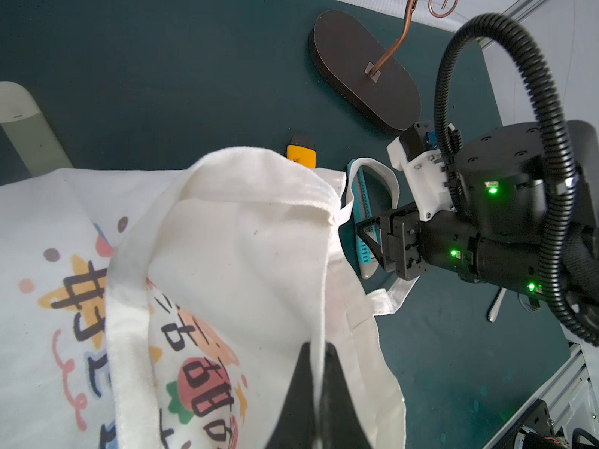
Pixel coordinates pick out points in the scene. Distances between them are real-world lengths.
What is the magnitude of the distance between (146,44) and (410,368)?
1.638ft

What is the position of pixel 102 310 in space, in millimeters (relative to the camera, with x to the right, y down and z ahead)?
(-145, 60, 199)

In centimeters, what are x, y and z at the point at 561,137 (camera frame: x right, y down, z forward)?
(13.3, -4.1, 11.5)

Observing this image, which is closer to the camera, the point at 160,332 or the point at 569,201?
the point at 569,201

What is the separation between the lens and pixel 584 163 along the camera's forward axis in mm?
126

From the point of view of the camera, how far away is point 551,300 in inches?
5.46

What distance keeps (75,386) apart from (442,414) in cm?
43.4

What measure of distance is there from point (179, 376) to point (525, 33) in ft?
0.974

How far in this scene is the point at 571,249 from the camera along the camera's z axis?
0.128 metres

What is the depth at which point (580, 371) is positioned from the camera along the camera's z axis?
510 mm

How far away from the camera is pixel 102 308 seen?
0.652 feet

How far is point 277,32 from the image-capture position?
1.120ft

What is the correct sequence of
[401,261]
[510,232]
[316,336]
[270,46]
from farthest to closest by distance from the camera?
[270,46], [401,261], [510,232], [316,336]

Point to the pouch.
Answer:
[233,253]

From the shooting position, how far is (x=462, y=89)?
1.670ft

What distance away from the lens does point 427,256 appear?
24.0 centimetres

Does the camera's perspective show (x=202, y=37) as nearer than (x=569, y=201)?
No

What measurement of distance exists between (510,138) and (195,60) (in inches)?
12.67
